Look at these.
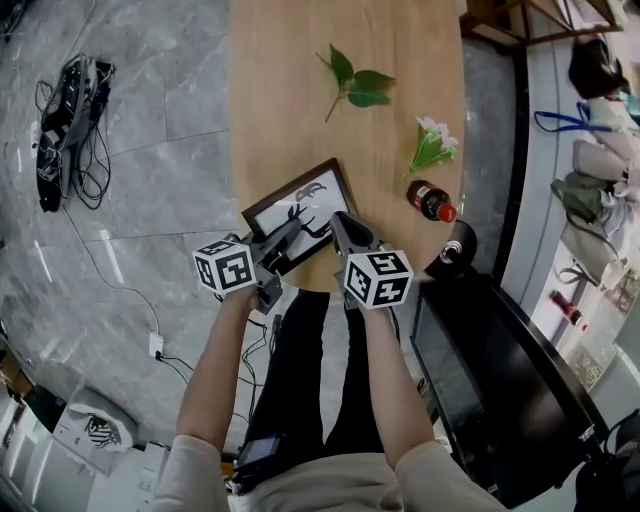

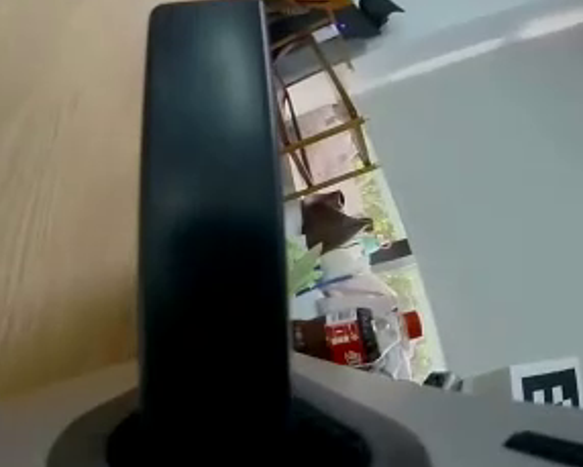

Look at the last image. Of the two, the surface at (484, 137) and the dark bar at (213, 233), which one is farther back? I'd go with the surface at (484, 137).
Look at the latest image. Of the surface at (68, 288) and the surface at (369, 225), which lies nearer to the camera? The surface at (68, 288) is closer.
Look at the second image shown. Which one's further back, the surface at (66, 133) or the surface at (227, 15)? My answer is the surface at (66, 133).
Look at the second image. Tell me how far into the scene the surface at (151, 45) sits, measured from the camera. About 56 millimeters.
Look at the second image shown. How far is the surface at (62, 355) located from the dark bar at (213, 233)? That's roughly 106 millimeters.
